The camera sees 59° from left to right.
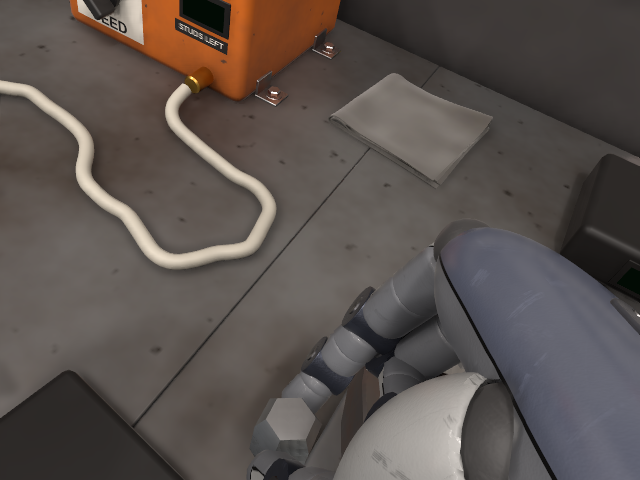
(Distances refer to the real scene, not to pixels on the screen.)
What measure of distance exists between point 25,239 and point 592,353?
418mm

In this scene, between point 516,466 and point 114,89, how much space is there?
21.44 inches

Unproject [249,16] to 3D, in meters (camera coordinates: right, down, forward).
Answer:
(-0.062, -0.196, 0.495)

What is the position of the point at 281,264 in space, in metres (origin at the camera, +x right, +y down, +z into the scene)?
(-0.030, 0.019, 0.445)

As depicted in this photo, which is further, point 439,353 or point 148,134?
point 148,134

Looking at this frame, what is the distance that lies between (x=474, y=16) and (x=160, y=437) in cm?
55.1

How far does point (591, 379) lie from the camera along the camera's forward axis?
8.4 centimetres

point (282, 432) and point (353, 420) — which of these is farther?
point (353, 420)

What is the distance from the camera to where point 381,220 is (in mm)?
497

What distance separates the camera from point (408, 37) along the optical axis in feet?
2.284

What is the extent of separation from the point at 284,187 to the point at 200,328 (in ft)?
0.527

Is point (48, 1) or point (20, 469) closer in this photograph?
point (20, 469)

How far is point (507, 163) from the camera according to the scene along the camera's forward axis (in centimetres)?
58.6

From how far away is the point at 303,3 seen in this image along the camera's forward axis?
574 millimetres

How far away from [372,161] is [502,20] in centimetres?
24.2

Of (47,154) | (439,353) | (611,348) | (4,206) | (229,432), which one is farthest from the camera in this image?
(47,154)

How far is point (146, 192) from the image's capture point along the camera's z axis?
1.534ft

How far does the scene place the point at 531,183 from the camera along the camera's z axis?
0.572 metres

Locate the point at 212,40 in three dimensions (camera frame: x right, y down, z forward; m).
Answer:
(-0.100, -0.185, 0.524)

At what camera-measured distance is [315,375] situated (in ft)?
0.610

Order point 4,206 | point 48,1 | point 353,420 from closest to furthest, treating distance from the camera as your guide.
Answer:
point 353,420 < point 4,206 < point 48,1

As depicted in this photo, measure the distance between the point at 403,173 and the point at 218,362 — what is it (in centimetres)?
26.5

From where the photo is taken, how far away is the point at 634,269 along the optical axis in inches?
18.29
